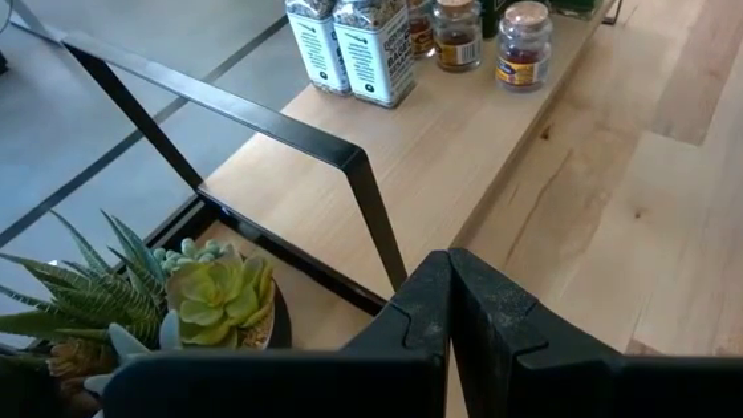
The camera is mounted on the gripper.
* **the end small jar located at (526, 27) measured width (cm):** 4
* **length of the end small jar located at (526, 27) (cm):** 7
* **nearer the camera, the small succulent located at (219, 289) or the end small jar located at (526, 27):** small succulent
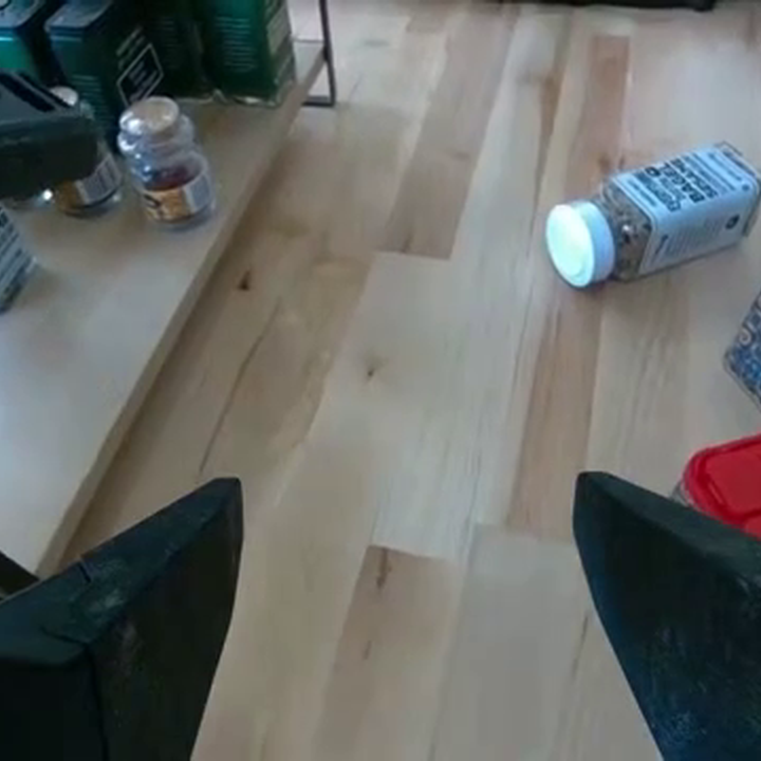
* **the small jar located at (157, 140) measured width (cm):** 4
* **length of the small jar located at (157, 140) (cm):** 6
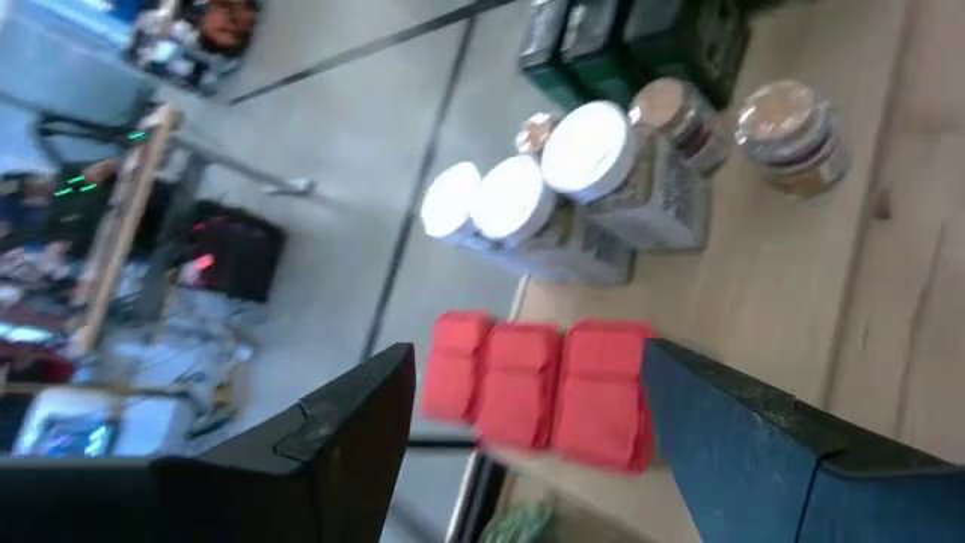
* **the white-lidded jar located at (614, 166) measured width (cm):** 5
